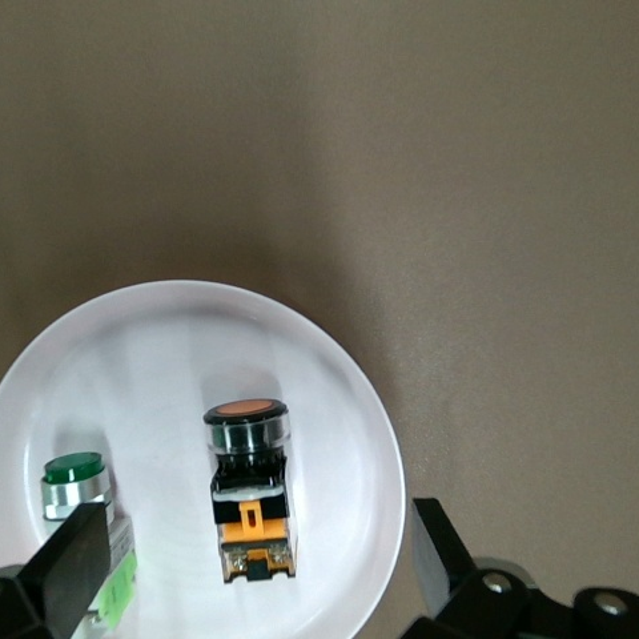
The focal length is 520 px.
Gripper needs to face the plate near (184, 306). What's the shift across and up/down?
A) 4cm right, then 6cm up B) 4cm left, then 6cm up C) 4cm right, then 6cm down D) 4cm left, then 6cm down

B)

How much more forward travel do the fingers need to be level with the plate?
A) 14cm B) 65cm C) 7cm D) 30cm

C)

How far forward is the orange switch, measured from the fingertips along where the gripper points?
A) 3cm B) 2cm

A)

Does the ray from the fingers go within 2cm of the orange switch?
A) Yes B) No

A)

